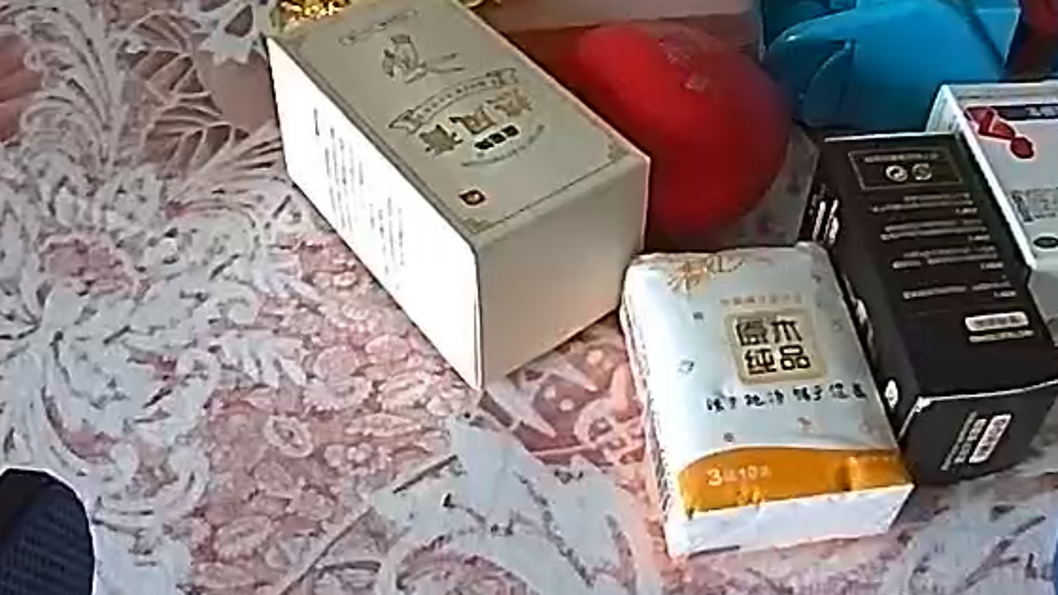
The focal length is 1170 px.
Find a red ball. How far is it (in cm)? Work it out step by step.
Position in the image: (686, 101)
Opposite edges: (634, 23), (743, 215)
Size in pixels = sqrt((743 - 634)^2 + (215 - 23)^2) = 221 px
Actual size: about 5.8 cm
Depth = focal length * actual size / size in pixels = 1170 * 5.8 / 221 = 30.7 cm
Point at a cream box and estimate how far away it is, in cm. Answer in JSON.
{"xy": [497, 212], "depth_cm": 25.6}
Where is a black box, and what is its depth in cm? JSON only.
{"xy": [907, 220], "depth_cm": 27.5}
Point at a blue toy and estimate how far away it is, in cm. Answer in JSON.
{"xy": [887, 8], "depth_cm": 32.9}
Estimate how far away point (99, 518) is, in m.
0.249
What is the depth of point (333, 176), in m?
0.300
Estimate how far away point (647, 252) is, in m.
0.301
